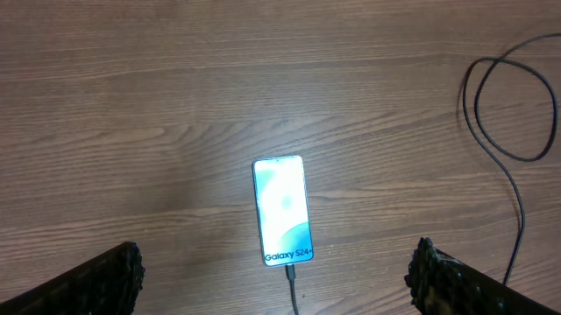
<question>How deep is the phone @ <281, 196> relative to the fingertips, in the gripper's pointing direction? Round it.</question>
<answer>29 cm</answer>
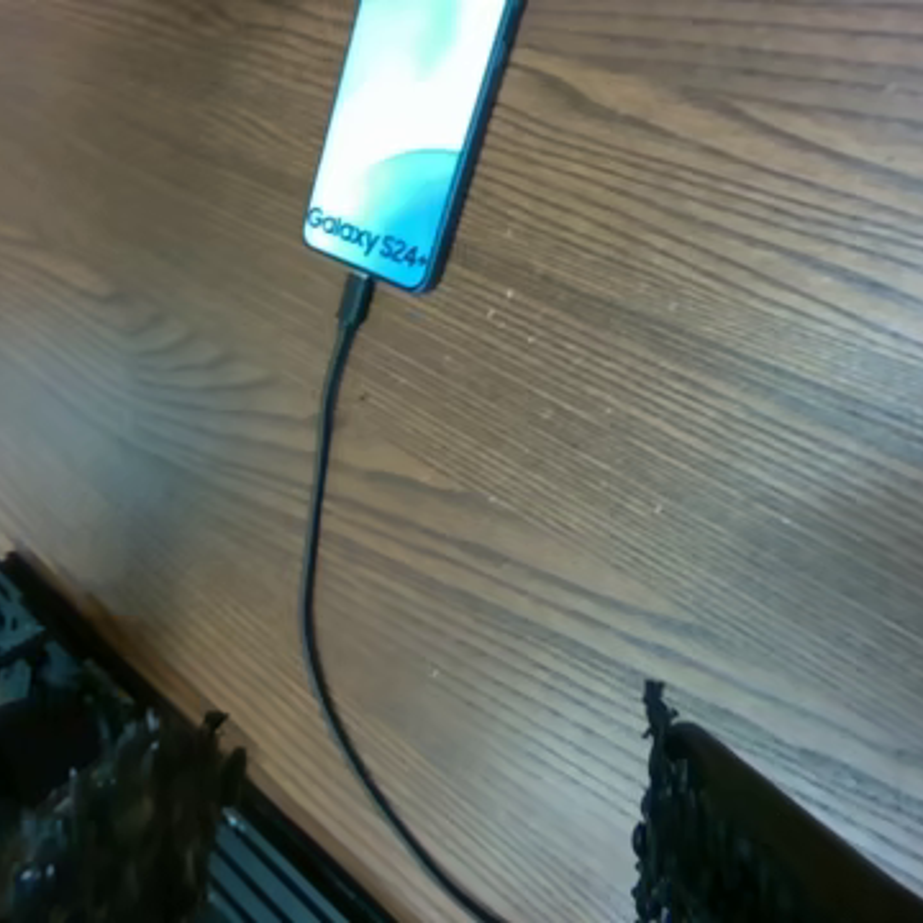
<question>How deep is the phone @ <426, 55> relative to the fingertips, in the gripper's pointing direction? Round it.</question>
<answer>29 cm</answer>
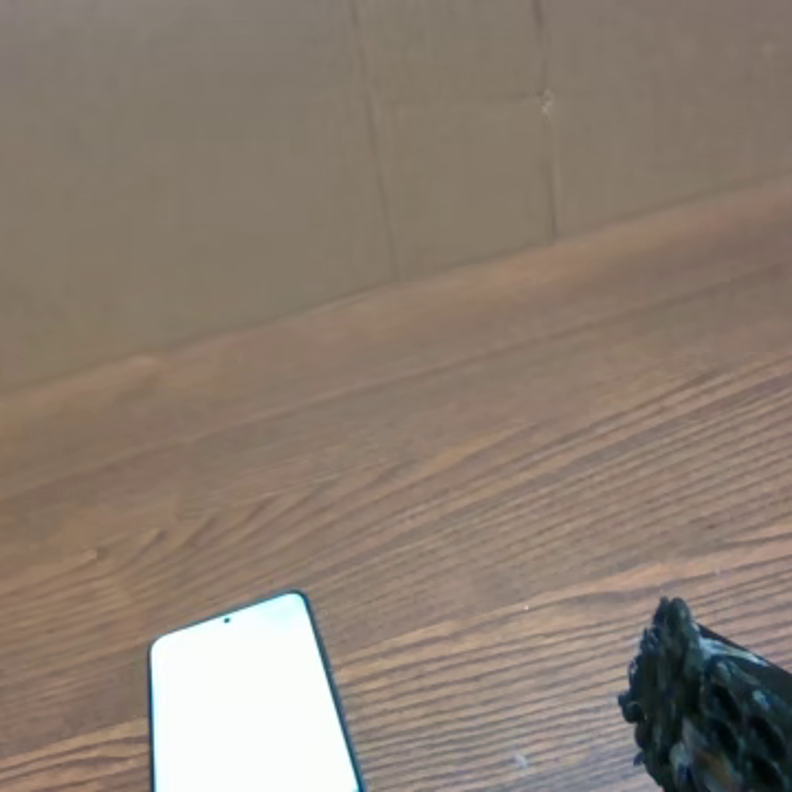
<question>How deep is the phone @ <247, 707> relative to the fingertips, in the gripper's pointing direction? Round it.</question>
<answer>13 cm</answer>
